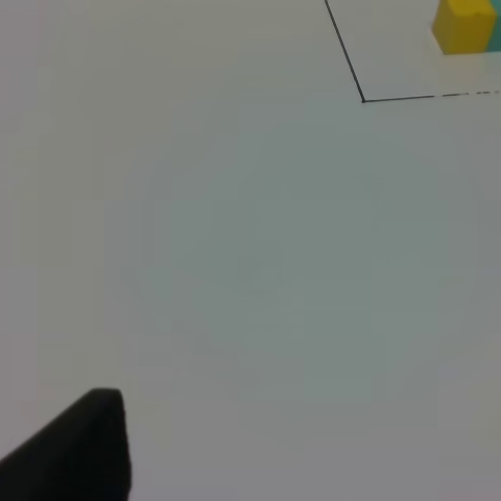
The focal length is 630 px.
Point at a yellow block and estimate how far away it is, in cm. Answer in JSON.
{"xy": [463, 25], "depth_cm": 54.3}
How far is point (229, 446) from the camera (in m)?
0.340
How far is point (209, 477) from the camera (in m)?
0.330
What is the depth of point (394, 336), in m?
0.386
